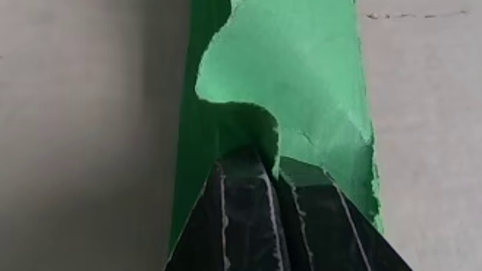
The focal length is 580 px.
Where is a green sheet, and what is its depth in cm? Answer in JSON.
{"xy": [276, 81], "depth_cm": 10.7}
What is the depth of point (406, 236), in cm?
10.8
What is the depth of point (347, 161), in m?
0.11
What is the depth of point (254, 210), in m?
0.07
